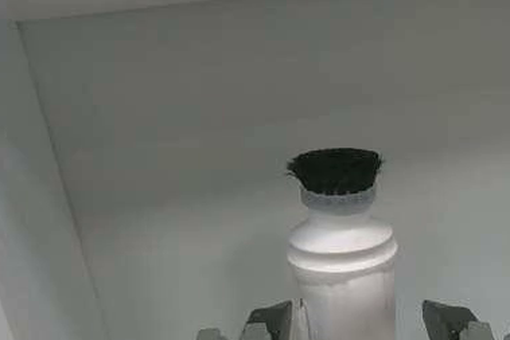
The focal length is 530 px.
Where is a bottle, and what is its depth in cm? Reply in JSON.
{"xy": [343, 250], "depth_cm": 17.2}
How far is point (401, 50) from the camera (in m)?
0.236
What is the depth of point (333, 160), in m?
0.173
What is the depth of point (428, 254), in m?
0.269
